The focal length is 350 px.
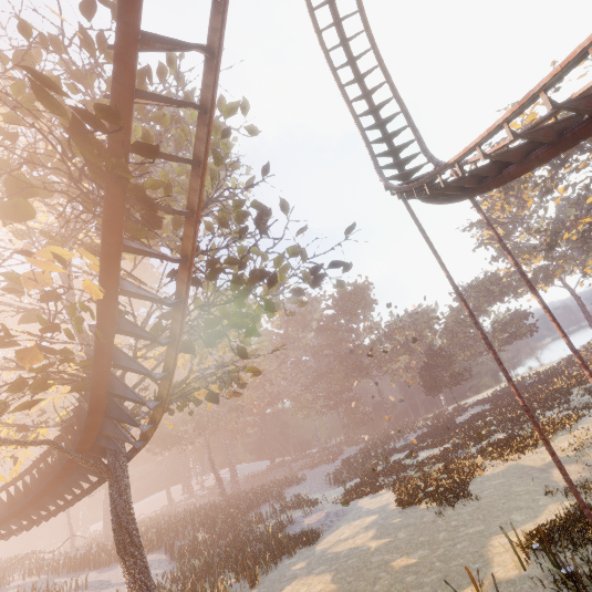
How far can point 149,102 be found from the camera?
20.7ft

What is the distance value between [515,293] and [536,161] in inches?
2322

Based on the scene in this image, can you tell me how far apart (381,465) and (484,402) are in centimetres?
1991

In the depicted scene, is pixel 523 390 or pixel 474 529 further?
pixel 523 390

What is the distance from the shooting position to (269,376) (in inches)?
2668

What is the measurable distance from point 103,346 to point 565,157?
3835 cm

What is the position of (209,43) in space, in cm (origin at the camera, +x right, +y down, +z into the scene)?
(-148, -439, 615)

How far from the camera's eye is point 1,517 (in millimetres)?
15604

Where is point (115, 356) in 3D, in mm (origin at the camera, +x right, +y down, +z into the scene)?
(-3953, 1334, 8078)

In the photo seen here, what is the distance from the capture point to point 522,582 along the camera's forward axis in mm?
9154

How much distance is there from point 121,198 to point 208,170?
23.4 feet

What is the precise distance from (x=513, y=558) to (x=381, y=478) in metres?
18.5

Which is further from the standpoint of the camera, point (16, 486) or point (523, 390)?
point (523, 390)

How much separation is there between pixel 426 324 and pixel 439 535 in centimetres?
5939

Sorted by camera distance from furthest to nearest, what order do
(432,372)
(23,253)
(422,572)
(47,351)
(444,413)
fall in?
1. (444,413)
2. (432,372)
3. (422,572)
4. (47,351)
5. (23,253)

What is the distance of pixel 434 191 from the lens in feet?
34.6

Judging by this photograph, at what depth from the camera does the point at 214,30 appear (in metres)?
6.08

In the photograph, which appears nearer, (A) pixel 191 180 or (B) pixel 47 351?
(A) pixel 191 180

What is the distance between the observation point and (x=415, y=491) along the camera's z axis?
19586mm

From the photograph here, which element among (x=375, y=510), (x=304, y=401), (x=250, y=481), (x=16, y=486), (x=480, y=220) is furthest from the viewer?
(x=304, y=401)

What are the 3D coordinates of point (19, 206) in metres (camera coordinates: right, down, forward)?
(-4.91, -1.61, 6.56)

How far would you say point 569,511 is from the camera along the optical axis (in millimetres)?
11228

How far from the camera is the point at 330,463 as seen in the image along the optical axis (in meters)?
55.5
